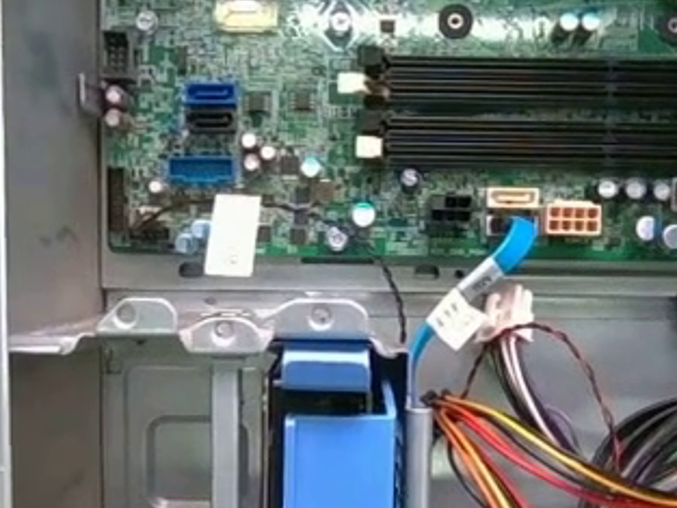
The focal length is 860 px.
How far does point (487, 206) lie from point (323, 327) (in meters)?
0.149

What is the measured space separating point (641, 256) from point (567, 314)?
0.032m

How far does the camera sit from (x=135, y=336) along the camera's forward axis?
16.0 cm

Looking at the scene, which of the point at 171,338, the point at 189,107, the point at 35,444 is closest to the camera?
the point at 171,338

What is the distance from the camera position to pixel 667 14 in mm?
304

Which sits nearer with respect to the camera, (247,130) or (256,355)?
(256,355)

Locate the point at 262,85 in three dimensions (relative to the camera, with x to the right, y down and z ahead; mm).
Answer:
(-26, -57, 302)

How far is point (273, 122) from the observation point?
0.301m

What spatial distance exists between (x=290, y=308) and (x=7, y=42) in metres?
0.119

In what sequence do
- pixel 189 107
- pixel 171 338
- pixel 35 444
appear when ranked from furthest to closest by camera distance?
pixel 189 107 > pixel 35 444 > pixel 171 338

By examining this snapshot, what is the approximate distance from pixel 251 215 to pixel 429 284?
0.301ft

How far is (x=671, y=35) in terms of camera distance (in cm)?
30.3

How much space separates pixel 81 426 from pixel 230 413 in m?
0.142

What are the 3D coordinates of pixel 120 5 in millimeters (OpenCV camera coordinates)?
(-75, -84, 301)

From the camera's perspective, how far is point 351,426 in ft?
0.523

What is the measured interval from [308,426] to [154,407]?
0.169 m

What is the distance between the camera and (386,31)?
30.2 centimetres

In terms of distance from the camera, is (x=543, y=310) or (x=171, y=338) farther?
(x=543, y=310)

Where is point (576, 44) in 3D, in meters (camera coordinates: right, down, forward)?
(0.081, -0.071, 0.304)

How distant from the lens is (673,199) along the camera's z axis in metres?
0.296

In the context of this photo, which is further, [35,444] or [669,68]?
[669,68]

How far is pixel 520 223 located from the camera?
0.853 ft

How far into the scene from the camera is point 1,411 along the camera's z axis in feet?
0.491
